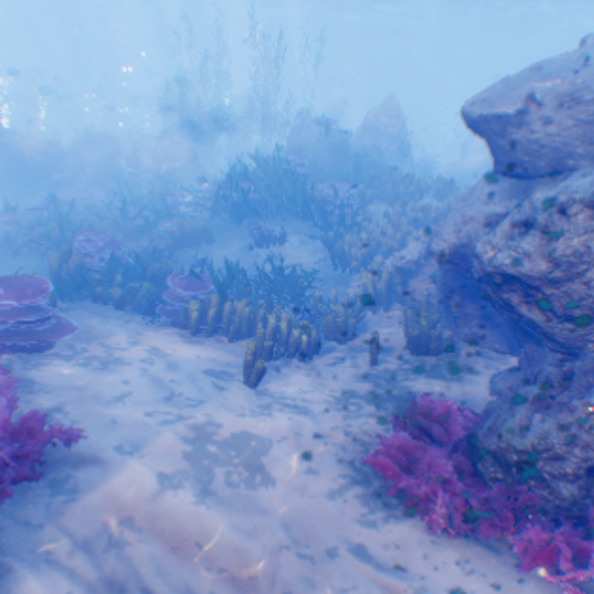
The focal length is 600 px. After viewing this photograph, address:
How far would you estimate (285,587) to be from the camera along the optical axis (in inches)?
215

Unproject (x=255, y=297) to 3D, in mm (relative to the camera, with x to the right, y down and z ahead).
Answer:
(-830, 30, 11856)

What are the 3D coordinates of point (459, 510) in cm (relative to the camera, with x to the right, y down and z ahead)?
(173, 229, 639)

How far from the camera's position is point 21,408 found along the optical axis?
7241 millimetres

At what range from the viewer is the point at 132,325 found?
33.9 feet

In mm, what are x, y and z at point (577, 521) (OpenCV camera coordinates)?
(2959, 2384, 6333)

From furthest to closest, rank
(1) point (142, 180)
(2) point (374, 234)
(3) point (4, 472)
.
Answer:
1. (1) point (142, 180)
2. (2) point (374, 234)
3. (3) point (4, 472)

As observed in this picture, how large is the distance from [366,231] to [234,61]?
195 ft

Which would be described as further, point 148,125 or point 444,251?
point 148,125

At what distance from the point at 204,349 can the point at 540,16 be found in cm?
5085

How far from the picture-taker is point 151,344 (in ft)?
31.7

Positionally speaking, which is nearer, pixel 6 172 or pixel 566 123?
pixel 566 123

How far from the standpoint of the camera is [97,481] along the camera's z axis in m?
6.14

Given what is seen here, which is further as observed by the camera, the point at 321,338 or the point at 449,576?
the point at 321,338

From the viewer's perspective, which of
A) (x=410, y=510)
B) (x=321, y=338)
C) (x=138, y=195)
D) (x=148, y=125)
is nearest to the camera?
(x=410, y=510)

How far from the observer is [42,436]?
6.19 meters

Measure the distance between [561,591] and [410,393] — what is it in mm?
3585

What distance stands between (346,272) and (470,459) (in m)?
7.33

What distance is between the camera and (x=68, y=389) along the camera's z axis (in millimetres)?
7851

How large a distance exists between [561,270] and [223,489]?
452 centimetres

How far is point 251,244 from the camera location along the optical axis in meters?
14.9

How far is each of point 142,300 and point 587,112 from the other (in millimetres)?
7591

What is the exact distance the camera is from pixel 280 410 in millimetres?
8023
